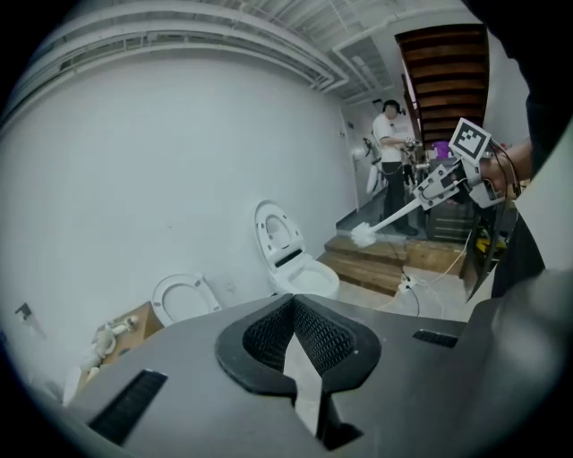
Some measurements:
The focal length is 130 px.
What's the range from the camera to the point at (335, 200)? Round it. 2.0 meters
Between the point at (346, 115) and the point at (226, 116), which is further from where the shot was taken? the point at (346, 115)
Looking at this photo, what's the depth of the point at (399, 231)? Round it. 1.5 meters
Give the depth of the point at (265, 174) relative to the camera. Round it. 1.2 meters
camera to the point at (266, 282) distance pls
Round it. 1.3 meters
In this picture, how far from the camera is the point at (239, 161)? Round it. 1.0 meters
